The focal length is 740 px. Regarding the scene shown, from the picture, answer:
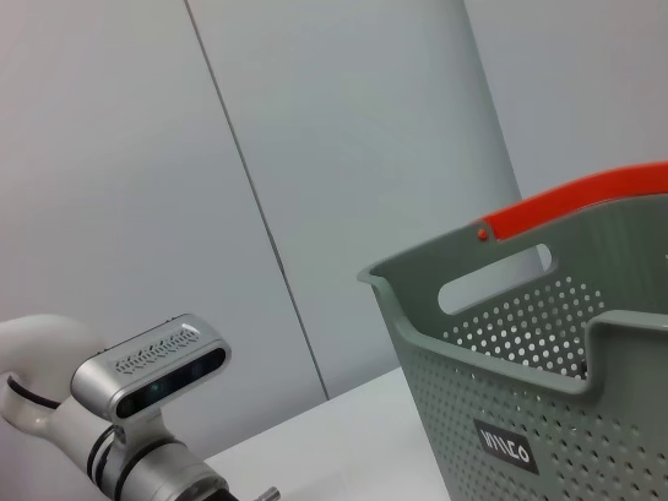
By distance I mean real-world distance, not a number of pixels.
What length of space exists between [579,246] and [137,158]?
501mm

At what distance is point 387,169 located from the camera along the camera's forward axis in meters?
0.951

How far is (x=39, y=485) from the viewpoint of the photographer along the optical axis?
0.854 meters

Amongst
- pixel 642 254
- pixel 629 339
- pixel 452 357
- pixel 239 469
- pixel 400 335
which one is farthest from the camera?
pixel 239 469

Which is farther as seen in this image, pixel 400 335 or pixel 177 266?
pixel 177 266

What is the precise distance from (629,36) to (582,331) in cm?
26.5

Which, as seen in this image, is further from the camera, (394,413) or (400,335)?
(394,413)

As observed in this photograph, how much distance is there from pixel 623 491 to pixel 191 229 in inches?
25.18

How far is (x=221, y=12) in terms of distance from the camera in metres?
0.874

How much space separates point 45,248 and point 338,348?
0.369 m

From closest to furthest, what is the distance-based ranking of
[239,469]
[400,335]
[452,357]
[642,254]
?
[452,357] → [400,335] → [642,254] → [239,469]

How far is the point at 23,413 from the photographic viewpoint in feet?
1.841

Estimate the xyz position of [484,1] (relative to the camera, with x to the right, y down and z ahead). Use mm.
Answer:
(175, -290, 862)

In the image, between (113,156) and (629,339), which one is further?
(113,156)

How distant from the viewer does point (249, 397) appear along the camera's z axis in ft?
3.022

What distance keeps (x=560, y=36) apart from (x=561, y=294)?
28.4 centimetres

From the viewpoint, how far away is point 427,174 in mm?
967

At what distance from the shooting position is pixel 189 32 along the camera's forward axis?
2.840 feet

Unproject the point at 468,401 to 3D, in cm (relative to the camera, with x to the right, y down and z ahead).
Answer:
(8.0, 8.9, 44.0)

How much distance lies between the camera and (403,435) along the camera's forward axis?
736mm

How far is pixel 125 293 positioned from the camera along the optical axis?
2.845 feet

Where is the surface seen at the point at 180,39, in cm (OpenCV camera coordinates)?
(-17.7, -24.4, 86.4)

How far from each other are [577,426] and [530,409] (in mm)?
33
